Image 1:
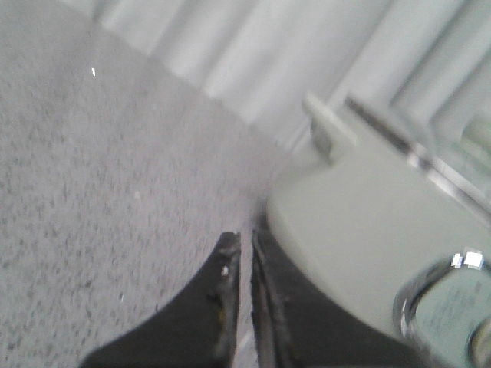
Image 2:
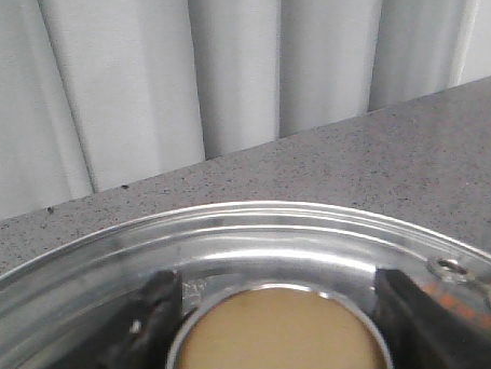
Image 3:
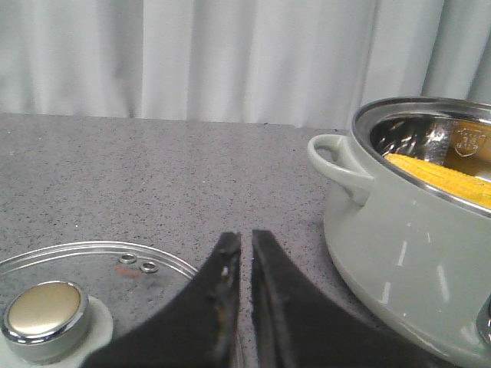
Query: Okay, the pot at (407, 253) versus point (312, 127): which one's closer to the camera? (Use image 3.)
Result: pot at (407, 253)
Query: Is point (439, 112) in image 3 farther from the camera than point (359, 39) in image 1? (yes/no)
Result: No
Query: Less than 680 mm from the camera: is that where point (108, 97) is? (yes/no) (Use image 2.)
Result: Yes
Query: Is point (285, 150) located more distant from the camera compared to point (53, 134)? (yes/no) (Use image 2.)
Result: Yes
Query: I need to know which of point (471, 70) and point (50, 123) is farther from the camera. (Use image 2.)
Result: point (471, 70)
